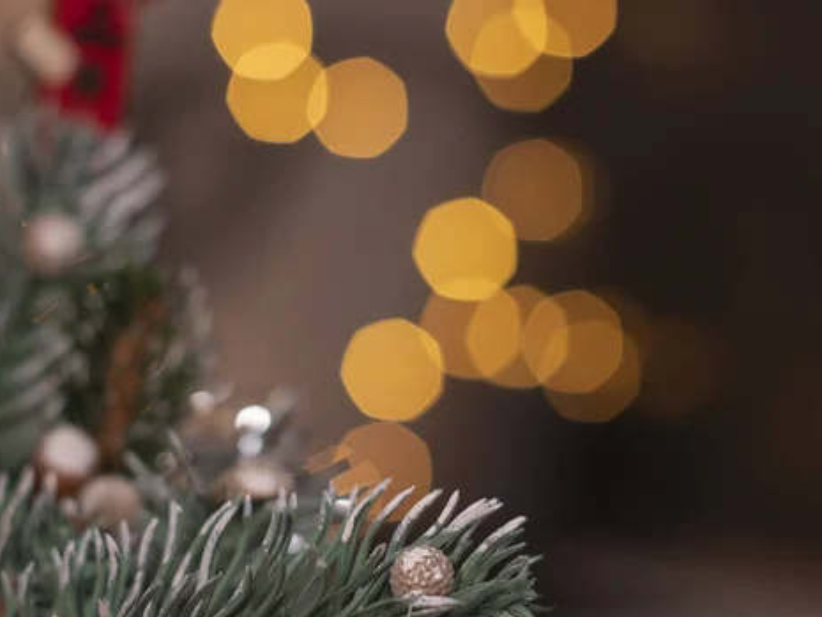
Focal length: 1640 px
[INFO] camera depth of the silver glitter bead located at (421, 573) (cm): 29.1
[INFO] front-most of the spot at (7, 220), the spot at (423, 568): spot at (423, 568)
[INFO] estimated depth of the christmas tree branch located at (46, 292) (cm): 41.3
